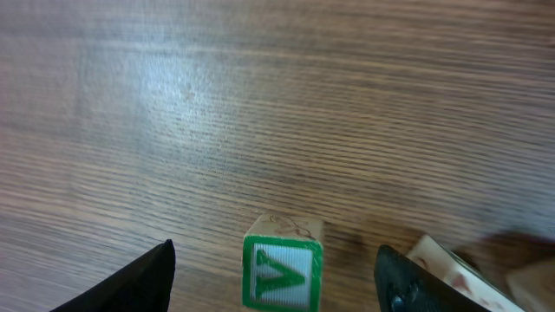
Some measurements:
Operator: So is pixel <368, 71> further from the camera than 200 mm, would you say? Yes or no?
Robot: no
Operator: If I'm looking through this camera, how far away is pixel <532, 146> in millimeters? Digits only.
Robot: 112
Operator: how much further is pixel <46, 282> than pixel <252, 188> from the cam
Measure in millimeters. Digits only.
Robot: 25
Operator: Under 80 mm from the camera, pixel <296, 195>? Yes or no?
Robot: no
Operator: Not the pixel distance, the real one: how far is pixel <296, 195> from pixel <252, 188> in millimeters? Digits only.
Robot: 21
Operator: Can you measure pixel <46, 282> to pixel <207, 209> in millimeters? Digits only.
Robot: 109
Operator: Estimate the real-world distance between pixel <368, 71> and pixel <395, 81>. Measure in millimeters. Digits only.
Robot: 12
